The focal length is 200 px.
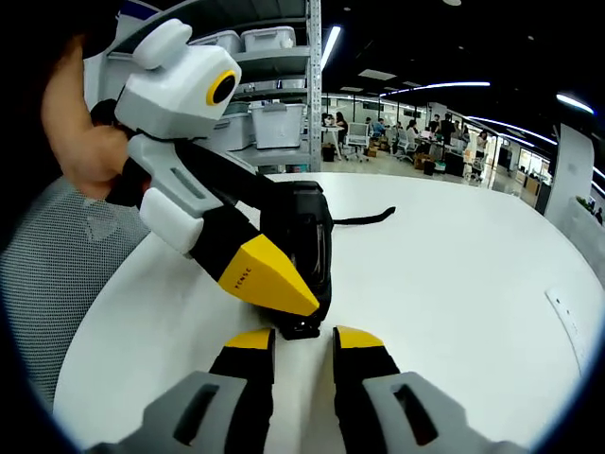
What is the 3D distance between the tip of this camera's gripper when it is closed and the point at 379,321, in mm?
52

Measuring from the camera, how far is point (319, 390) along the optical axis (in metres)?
0.092

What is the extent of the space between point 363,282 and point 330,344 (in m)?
0.068

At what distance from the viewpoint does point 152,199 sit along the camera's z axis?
0.215 ft

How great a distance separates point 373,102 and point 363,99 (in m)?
0.330

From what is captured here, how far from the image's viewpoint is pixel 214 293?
15.7 centimetres

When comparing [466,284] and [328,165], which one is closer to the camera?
[466,284]

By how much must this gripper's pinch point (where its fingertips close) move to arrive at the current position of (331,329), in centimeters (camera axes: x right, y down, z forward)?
(1.4, 0.7, 0.5)

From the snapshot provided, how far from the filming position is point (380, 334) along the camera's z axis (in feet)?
0.405

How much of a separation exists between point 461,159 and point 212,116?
514.9 centimetres

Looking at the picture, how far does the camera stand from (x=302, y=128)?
100.4cm

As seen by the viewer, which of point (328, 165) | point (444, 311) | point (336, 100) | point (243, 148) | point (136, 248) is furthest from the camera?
point (336, 100)

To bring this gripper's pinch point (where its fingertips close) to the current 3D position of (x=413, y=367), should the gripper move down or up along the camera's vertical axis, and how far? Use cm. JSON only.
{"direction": "down", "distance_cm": 2.7}

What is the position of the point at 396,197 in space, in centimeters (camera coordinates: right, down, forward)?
(17.1, -6.8, 34.6)

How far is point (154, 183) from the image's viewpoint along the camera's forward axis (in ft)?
0.221

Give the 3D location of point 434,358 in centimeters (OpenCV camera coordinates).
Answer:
(9.0, 8.8, 9.8)

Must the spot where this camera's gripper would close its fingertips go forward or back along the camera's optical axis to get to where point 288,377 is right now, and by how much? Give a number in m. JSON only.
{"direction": "back", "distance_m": 0.026}

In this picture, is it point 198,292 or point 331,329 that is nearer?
point 331,329

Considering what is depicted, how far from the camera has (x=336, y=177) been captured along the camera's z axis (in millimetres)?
446

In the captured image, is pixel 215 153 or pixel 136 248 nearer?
pixel 215 153

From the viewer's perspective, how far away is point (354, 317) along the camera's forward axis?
0.454 feet

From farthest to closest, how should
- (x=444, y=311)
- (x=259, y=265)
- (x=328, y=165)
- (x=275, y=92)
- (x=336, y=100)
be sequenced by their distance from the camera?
(x=336, y=100)
(x=328, y=165)
(x=275, y=92)
(x=444, y=311)
(x=259, y=265)

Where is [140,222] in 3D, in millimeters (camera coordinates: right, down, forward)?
(-271, -18, 245)

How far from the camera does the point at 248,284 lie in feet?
0.273

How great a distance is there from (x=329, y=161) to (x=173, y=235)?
3955 mm

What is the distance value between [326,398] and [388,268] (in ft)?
0.442

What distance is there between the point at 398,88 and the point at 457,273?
6590 millimetres
